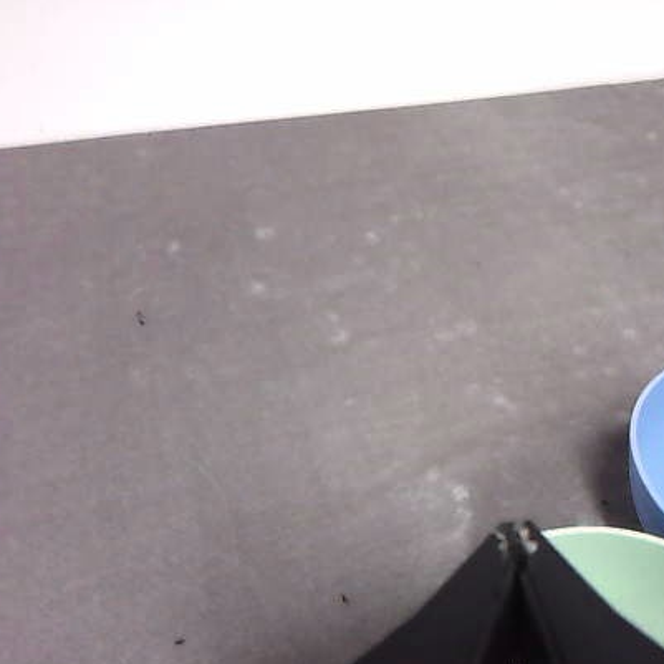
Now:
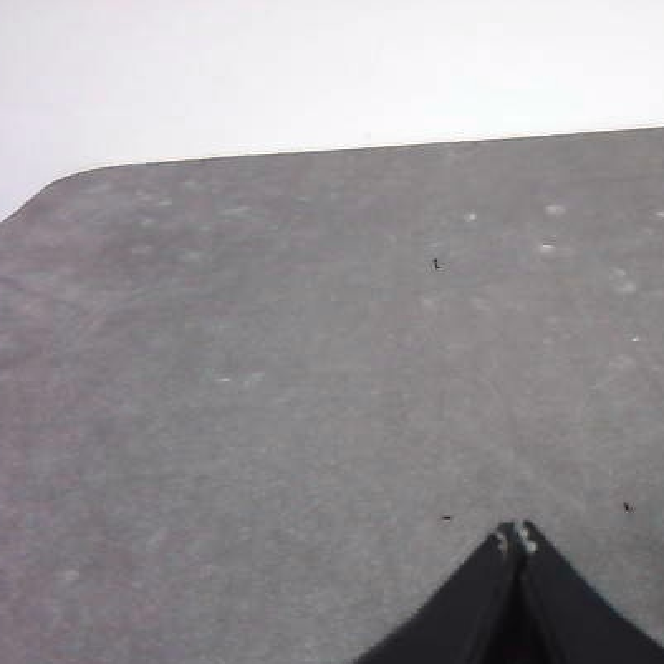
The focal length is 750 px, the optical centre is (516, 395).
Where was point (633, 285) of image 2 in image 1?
[346, 333]
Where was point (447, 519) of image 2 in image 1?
[180, 643]
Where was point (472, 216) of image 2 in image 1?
[175, 246]
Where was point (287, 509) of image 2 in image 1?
[18, 661]
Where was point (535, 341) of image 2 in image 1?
[253, 416]
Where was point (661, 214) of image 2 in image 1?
[371, 236]
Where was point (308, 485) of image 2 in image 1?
[36, 630]
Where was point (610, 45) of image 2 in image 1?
[303, 32]
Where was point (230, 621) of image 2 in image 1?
out of view
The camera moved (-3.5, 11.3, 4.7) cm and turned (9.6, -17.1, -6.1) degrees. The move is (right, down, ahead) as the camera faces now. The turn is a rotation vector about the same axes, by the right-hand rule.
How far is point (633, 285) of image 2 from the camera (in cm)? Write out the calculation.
Match in image 1: (346, 333)
Lens distortion: small
With the camera's turn undone = (346, 333) rotated by (-9.6, 17.1, 6.1) degrees = (574, 454)
Disparity in y = 454 - 285 = 169 px
Pixels from centre = 454 - 395 = 59 px
Depth = (focal length × move down - pixels from centre × move ahead) / disparity = (750 × 11.3 - 59 × 4.7) / 169 = (8475 - 277.3) / 169 = 8197.7 / 169 = 48.5 cm
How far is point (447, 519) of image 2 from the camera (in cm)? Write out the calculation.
Match in image 1: (180, 643)
Lens distortion: small
With the camera's turn undone = (180, 643) rotated by (-9.6, 17.1, 6.1) degrees = (381, 737)
Disparity in y = 737 - 519 = 218 px
Pixels from centre = 737 - 395 = 342 px
Depth = (focal length × move down - pixels from centre × move ahead) / disparity = (750 × 11.3 - 342 × 4.7) / 218 = (8475 - 1607.4) / 218 = 6867.6 / 218 = 31.5 cm
